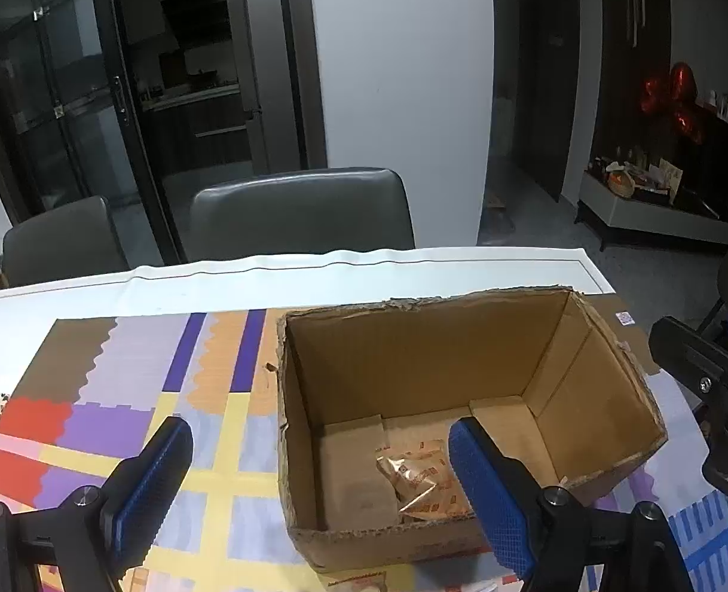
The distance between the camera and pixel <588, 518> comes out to 6 cm.
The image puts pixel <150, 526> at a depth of 6 cm.
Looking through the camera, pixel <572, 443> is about 27 cm away.
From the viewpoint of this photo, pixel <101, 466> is 29 cm away.
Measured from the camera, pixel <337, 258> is 57 cm away.
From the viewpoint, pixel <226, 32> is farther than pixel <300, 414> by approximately 231 cm.
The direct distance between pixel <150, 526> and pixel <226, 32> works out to 371 cm.
